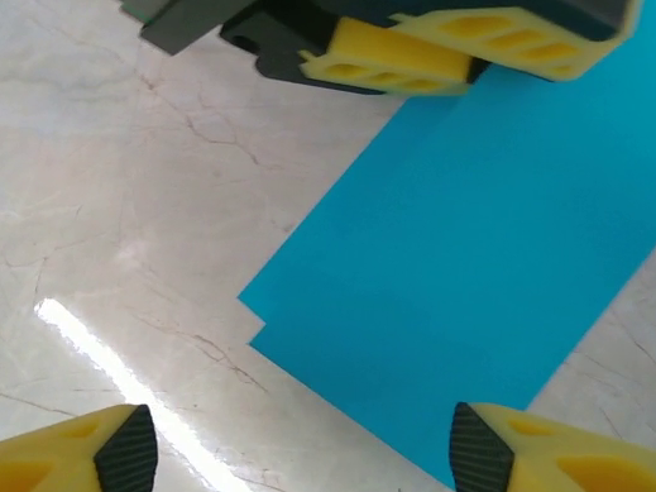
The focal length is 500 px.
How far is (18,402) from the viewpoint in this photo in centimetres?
17.0

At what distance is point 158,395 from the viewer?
0.171 metres

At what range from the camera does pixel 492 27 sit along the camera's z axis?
0.087 meters

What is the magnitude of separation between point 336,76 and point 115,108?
0.359 ft

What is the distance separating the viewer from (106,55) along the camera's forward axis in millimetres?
187

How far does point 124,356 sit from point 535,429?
0.461 feet

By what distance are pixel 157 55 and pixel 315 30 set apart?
116mm

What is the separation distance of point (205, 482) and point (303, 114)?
13.5 cm

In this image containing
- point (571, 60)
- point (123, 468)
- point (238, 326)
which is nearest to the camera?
point (123, 468)

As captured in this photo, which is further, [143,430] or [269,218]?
[269,218]

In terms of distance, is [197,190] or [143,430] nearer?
[143,430]

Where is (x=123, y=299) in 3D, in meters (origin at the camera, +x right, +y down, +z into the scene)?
(-0.074, 0.019, 0.175)

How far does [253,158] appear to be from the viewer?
0.182m

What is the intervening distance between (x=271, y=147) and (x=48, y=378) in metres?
0.116

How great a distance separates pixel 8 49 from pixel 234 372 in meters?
0.155

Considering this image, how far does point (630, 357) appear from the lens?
0.172 metres

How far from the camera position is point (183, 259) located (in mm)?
177

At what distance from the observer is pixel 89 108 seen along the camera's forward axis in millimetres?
184

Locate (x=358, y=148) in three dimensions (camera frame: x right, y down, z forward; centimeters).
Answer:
(1.1, -3.5, 18.2)

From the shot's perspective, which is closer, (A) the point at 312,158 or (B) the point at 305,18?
(B) the point at 305,18

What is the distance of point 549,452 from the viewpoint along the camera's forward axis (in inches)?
2.82

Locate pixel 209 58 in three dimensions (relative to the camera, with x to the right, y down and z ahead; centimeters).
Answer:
(-4.6, -7.2, 18.7)

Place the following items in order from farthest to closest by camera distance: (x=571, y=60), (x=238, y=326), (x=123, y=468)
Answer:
(x=238, y=326), (x=571, y=60), (x=123, y=468)
